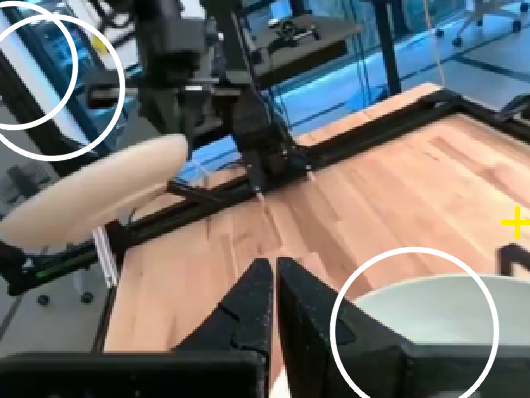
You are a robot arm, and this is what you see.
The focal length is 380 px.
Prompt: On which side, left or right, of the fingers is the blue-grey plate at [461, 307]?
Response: Right

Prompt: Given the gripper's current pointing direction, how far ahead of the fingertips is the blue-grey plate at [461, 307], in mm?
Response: 90 millimeters

